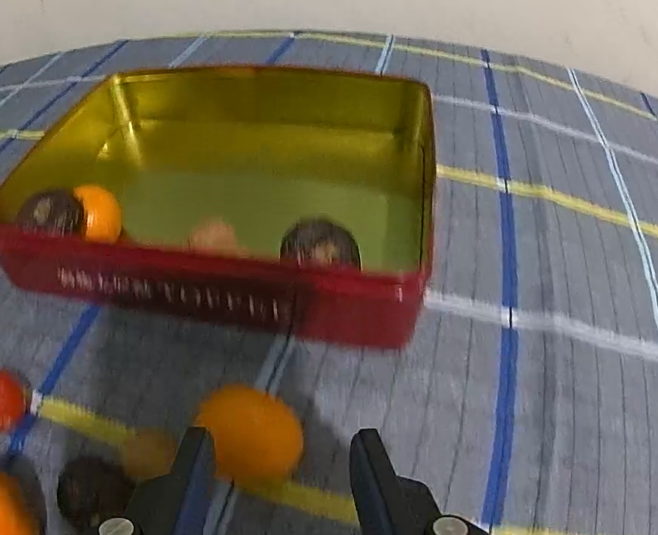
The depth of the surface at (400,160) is 307 mm.
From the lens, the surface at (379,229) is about 261 mm away.
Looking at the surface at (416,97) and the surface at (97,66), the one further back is the surface at (97,66).
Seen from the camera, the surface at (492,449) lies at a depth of 178 mm.
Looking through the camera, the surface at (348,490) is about 165 mm away.
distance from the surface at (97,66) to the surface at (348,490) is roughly 506 mm
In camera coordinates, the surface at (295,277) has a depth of 180 mm.
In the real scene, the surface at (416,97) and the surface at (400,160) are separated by 45 mm, point to point.
